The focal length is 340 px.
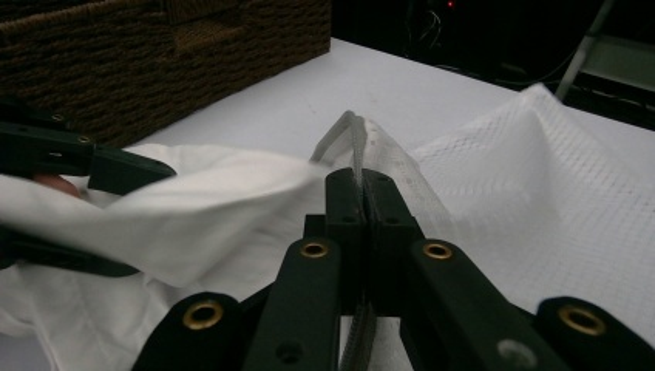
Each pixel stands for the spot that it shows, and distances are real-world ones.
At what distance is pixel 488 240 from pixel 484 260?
0.70 inches

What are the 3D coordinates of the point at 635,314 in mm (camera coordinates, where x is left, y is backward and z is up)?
(-175, -189, -73)

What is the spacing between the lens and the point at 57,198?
10.9 centimetres

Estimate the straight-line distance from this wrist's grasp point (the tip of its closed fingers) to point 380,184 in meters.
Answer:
0.014

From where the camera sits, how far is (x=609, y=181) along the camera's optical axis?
0.261 meters

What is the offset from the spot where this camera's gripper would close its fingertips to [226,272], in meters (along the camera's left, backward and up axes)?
(0.066, -0.079, -0.043)

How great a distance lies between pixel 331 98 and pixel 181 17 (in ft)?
0.550

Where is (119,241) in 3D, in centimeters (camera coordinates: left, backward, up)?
(8.1, -13.0, -2.2)

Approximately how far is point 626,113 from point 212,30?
161.3 cm

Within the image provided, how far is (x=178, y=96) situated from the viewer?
34.2 cm

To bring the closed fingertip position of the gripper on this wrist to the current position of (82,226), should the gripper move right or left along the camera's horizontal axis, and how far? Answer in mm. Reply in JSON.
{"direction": "left", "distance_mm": 91}

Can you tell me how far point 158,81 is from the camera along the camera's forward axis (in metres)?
0.320

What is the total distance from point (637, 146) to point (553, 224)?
0.502 feet

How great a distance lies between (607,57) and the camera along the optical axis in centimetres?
121.7

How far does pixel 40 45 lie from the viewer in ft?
0.802

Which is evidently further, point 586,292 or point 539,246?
point 539,246

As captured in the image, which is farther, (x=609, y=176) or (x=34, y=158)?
(x=609, y=176)

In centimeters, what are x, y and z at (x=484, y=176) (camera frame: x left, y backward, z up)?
(-12.6, -26.8, 0.7)

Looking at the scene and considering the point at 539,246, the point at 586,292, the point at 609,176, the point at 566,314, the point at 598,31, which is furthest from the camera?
the point at 598,31

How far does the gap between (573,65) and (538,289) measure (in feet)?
4.754

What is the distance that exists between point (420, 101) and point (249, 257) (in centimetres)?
26.9

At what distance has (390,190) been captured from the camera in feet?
0.320

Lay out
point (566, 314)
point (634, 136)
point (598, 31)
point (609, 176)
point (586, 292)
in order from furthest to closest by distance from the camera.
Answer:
point (598, 31) → point (634, 136) → point (609, 176) → point (586, 292) → point (566, 314)

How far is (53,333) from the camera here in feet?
0.531

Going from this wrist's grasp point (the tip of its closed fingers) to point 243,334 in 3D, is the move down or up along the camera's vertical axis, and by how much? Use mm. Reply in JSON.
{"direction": "down", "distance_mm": 19}

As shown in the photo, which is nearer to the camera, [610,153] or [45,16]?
[45,16]

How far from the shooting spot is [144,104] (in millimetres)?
320
